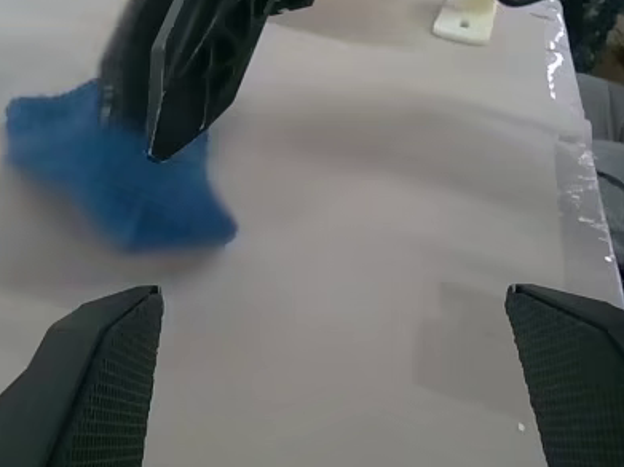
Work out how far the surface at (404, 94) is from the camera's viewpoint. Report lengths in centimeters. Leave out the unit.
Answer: 38.4
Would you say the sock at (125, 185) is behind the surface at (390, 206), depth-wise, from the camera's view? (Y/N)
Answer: N
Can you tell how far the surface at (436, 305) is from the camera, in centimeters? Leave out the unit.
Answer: 22.2
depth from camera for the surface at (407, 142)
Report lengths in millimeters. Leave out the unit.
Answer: 329
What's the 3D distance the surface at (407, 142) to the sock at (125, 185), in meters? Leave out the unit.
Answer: 0.173
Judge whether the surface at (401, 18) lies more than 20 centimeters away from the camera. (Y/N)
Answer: Y
